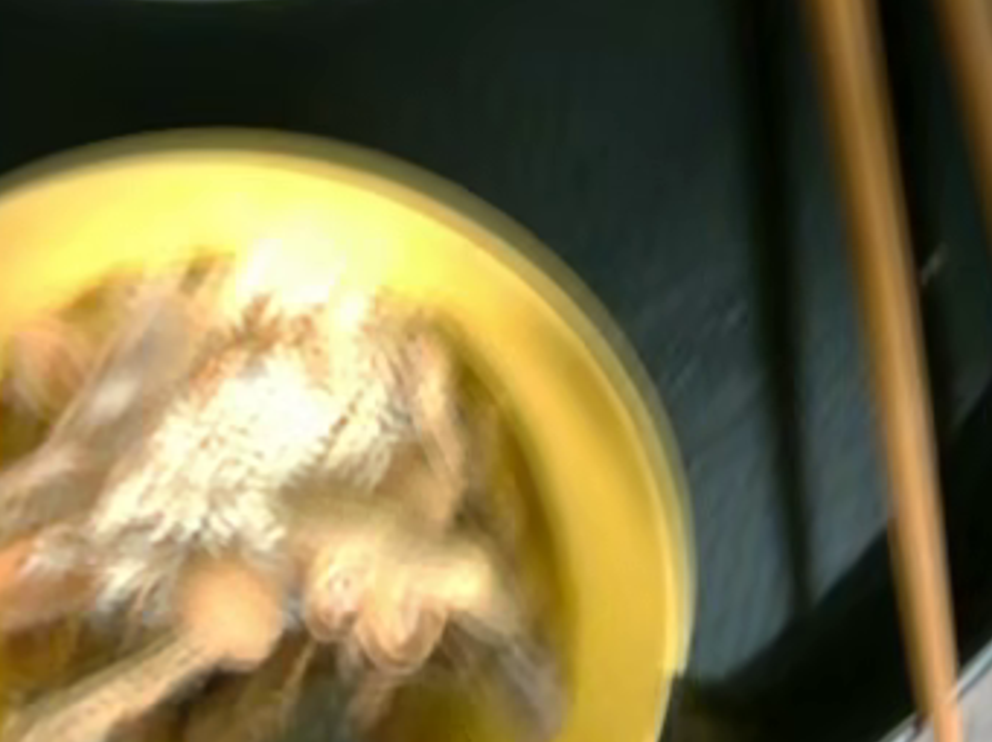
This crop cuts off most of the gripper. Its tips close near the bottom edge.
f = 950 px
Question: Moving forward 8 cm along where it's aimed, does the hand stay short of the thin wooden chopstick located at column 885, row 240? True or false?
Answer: true

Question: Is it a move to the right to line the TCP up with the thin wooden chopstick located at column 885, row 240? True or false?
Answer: true

